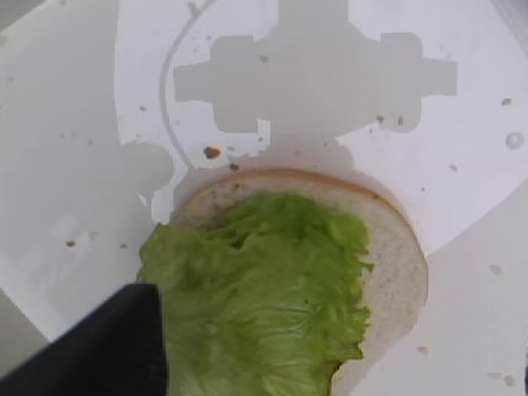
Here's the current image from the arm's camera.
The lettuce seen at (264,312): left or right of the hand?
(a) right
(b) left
b

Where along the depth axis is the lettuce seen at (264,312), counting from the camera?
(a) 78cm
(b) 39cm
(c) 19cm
c

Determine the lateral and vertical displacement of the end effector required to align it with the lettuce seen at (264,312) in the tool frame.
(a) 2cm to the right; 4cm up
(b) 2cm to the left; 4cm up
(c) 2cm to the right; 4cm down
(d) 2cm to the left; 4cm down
d

